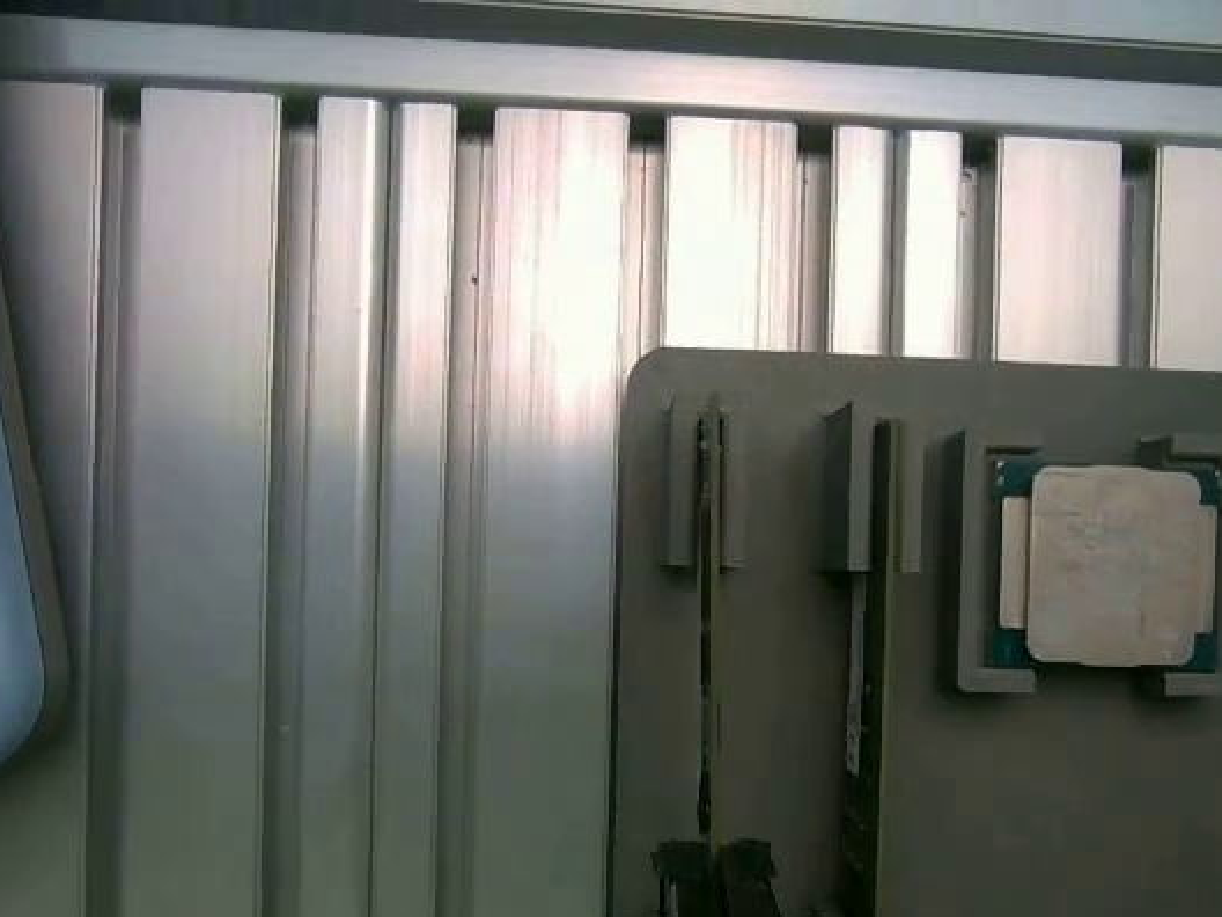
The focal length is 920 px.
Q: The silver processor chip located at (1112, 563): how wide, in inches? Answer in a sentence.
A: The width across the silver processor chip located at (1112, 563) works out to 1.5 in.
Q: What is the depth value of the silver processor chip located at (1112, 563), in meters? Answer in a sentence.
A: The range from the camera to the silver processor chip located at (1112, 563) is 0.199 m.
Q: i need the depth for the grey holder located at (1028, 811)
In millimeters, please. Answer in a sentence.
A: From the lens, the grey holder located at (1028, 811) is about 211 mm away.
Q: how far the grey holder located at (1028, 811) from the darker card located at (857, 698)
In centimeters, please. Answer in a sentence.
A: The 3D distance between the grey holder located at (1028, 811) and the darker card located at (857, 698) comes to 5.1 cm.
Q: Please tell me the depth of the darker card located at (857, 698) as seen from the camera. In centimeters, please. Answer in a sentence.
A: Looking through the camera, the darker card located at (857, 698) is about 20.1 cm away.
